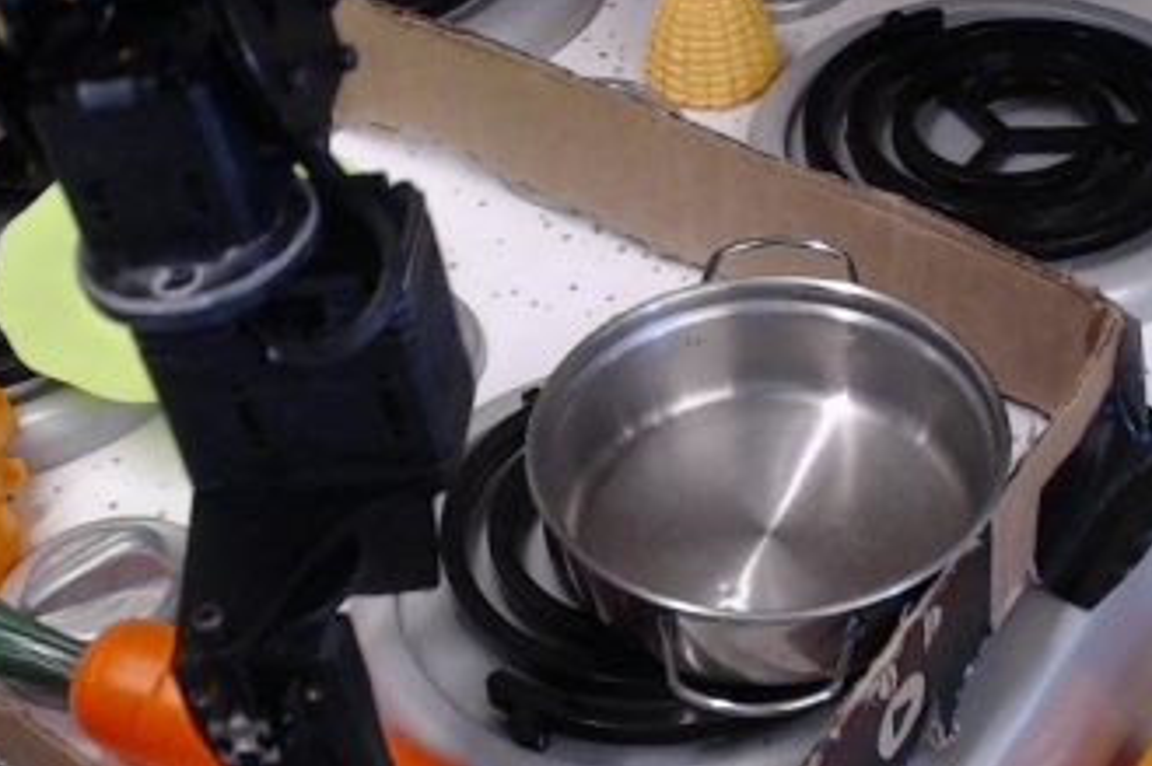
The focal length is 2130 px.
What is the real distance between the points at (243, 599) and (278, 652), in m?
0.014
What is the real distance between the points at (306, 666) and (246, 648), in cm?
1.5
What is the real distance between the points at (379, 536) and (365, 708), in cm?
6.0
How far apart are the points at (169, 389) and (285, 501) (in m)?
0.028
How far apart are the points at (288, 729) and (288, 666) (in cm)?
1.6
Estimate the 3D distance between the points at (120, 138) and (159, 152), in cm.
0.6
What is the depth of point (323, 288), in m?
0.330
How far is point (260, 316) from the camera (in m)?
0.335
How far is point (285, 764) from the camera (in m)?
0.384
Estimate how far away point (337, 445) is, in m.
0.353
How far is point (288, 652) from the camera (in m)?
0.353
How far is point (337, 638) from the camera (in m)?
0.358
